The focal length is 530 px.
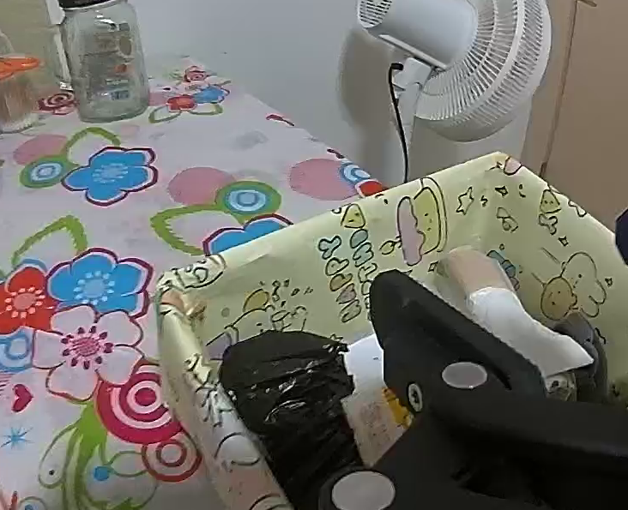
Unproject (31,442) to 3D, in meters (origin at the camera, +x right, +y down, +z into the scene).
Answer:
(-0.142, 0.101, 0.235)

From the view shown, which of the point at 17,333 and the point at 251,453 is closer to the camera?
the point at 251,453

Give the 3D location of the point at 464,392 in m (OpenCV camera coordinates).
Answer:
(0.022, 0.020, 0.073)

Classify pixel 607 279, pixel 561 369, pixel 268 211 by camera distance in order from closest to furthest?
pixel 561 369
pixel 607 279
pixel 268 211

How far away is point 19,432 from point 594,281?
0.987ft

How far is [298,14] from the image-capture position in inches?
28.76

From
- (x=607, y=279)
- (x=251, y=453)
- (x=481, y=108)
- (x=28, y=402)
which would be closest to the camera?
(x=251, y=453)

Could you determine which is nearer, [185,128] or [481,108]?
[185,128]

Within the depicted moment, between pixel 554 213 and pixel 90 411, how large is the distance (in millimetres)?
259

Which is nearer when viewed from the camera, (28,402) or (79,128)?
(28,402)

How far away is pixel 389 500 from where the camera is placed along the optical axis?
5.9 cm

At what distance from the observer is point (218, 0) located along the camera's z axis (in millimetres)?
641

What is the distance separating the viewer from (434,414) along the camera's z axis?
0.072 m

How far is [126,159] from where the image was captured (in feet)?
1.448

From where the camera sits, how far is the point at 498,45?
0.645 m

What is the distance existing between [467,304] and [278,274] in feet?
0.298

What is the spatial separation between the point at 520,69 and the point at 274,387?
59.4cm

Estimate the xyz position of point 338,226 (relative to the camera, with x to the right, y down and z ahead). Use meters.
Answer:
(0.010, -0.012, 0.224)

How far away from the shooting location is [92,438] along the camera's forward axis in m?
0.241

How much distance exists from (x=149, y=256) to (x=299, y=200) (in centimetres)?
12.1

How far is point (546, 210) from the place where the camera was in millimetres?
248

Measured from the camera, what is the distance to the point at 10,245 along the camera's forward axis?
0.350 metres

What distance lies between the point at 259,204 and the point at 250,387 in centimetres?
21.0
